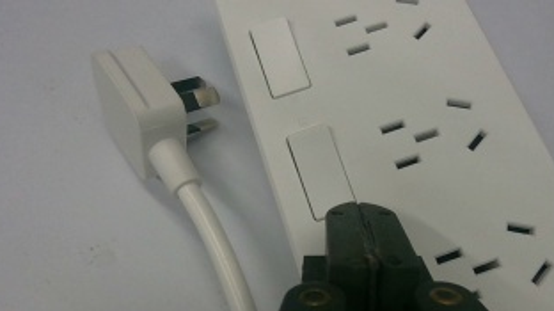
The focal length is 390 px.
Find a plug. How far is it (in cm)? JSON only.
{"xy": [146, 102], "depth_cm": 11.9}
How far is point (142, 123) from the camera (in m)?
0.12
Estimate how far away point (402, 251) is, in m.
0.08
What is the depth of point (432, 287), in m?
0.07
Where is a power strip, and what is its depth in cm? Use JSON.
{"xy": [391, 121], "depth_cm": 12.3}
